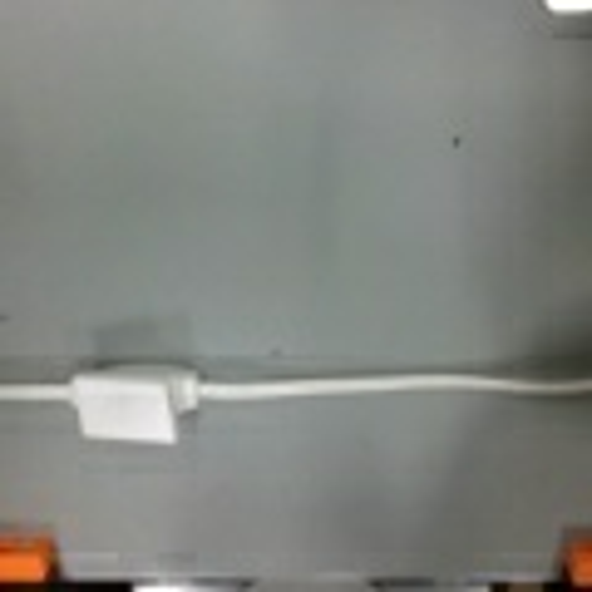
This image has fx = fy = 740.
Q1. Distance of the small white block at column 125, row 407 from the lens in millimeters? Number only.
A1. 331

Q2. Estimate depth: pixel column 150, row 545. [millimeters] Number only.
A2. 388

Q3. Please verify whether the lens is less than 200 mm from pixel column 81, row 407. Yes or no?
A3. No.

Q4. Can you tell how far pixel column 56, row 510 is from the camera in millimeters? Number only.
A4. 381

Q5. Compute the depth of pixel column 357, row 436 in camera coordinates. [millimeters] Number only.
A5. 364

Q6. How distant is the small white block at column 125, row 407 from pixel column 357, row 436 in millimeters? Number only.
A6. 111

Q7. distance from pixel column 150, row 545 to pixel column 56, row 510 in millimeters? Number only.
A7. 50

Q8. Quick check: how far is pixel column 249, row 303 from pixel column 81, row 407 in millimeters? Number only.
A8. 88

